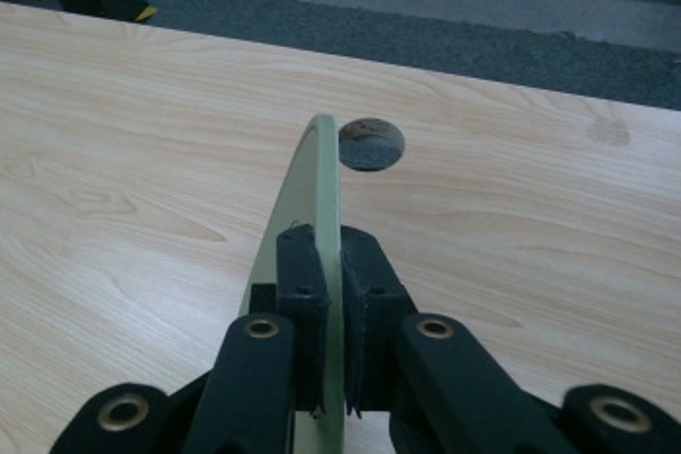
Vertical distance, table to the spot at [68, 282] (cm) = 0
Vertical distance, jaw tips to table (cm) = 13
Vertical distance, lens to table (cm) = 23
